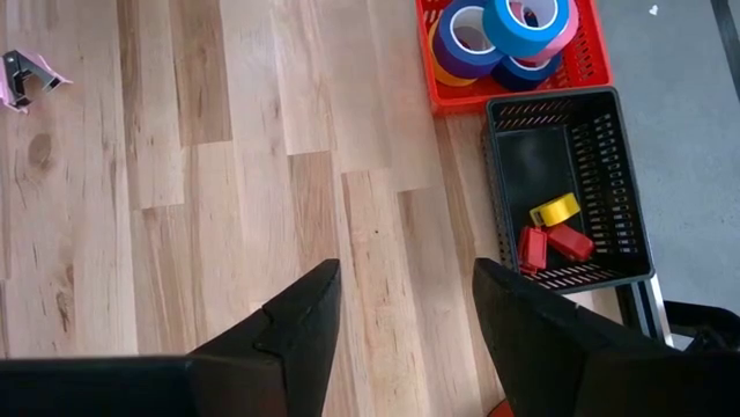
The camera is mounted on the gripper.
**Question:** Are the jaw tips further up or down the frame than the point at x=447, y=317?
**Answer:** In the frame, the jaw tips appear further up.

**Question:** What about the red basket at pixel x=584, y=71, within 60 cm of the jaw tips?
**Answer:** Yes

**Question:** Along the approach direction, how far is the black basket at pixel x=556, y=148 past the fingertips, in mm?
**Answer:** To be level with the black basket at pixel x=556, y=148, the gripper must still advance 245 mm.

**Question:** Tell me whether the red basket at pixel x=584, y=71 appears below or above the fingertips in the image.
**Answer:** In the image, the red basket at pixel x=584, y=71 is above the fingertips.

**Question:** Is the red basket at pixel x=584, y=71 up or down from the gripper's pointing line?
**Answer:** In gripper coordinates, pointing straight at the red basket at pixel x=584, y=71 requires the gripper to move up.

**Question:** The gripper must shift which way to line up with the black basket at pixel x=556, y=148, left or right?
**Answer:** To reach the black basket at pixel x=556, y=148, the hand has to go right.

